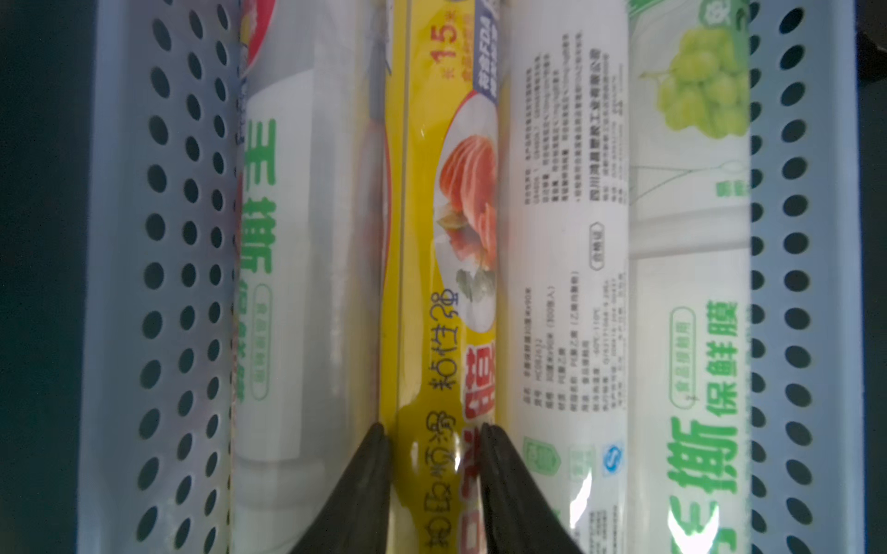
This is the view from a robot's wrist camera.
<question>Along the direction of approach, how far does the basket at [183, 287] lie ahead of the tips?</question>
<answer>3.6 centimetres</answer>
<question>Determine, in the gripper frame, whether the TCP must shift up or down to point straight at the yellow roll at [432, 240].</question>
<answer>up</answer>
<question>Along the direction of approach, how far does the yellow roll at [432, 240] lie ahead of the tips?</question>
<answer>1.8 centimetres</answer>
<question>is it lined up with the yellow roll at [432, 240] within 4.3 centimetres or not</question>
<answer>nope</answer>
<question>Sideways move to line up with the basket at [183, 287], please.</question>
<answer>9.4 centimetres left</answer>
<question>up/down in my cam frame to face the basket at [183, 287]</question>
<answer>up</answer>
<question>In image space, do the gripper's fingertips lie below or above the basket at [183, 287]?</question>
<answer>below</answer>
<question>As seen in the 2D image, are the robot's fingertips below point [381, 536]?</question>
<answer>nope</answer>
